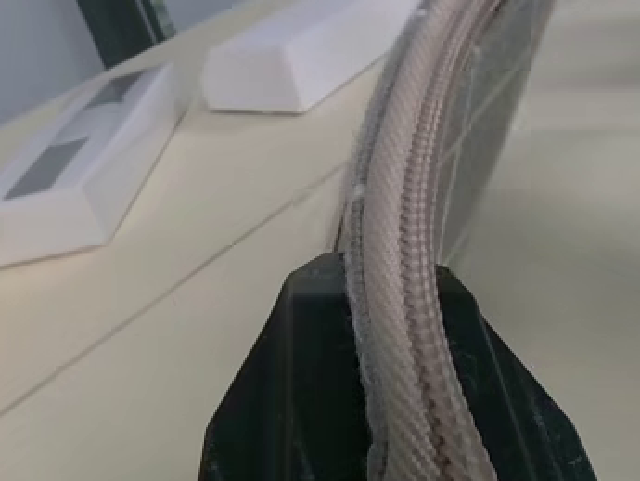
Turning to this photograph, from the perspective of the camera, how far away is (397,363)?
0.06 metres

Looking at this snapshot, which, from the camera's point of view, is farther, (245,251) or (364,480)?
(245,251)

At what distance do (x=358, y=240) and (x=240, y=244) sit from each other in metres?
0.24

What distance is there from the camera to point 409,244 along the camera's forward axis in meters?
0.07

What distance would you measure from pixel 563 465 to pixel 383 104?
0.127 feet

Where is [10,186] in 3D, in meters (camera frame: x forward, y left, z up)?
(0.355, 0.152, 0.027)

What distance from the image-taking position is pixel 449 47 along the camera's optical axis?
0.268 ft

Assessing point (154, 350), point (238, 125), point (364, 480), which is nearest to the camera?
point (364, 480)

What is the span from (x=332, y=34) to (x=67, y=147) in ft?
0.54

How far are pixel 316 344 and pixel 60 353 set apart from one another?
23.4 cm

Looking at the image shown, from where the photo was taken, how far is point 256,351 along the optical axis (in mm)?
72

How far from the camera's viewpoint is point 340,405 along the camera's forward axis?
63mm

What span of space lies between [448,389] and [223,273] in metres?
0.23

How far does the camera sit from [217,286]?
0.28 metres

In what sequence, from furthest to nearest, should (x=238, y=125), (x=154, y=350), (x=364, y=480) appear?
(x=238, y=125)
(x=154, y=350)
(x=364, y=480)

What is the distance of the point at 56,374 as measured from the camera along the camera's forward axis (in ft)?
0.87

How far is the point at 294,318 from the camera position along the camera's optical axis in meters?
0.07

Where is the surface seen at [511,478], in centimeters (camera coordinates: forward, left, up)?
(5.9, -1.5, -1.9)

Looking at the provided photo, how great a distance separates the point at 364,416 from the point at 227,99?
1.317 ft

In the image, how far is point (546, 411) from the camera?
0.213 ft

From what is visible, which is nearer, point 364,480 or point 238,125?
point 364,480

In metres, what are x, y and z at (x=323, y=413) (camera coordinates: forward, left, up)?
(0.062, 0.000, -0.015)

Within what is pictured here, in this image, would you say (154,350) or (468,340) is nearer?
(468,340)
